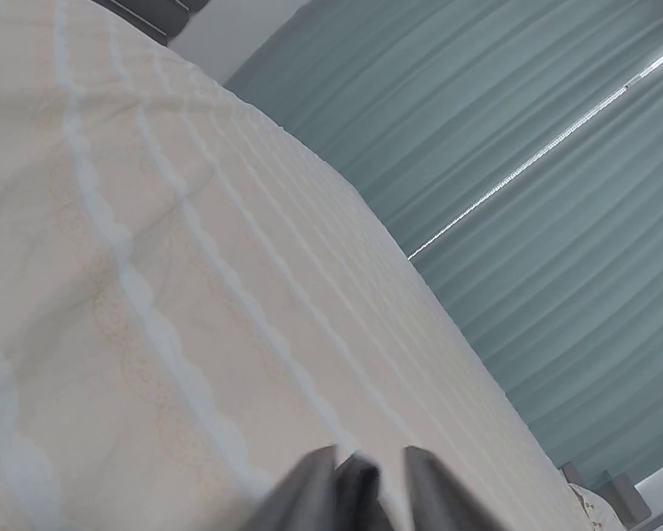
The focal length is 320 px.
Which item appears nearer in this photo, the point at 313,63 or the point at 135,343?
the point at 135,343

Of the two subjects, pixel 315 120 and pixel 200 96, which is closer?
pixel 200 96

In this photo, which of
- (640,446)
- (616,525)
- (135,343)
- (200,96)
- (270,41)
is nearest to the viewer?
(135,343)

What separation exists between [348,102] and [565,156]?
1101 millimetres

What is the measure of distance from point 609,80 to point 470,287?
125.8 cm

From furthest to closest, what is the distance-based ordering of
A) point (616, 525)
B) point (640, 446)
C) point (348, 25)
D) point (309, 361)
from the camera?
point (348, 25) > point (640, 446) > point (616, 525) > point (309, 361)

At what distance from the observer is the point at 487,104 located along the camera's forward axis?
51.07 inches

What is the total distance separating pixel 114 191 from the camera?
16.6 cm

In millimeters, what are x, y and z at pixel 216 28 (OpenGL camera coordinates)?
(-687, 1365, -1560)

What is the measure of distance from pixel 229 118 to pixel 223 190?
236 mm

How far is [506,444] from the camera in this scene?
0.511 meters

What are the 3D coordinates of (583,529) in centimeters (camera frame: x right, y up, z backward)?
(72.3, -77.0, -55.2)

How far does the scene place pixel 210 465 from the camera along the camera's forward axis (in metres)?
0.109

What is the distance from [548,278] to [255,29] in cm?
211.9

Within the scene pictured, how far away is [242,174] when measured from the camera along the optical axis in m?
0.351

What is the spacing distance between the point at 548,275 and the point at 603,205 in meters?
0.418

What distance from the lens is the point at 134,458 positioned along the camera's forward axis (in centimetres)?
8.9

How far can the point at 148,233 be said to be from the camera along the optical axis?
0.171 metres

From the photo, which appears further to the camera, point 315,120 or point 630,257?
point 315,120

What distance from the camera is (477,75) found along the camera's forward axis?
131.3 centimetres

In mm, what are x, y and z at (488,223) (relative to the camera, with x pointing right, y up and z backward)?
(696, 199, -1302)

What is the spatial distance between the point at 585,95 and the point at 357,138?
1144 mm

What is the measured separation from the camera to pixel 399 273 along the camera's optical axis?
78.6cm
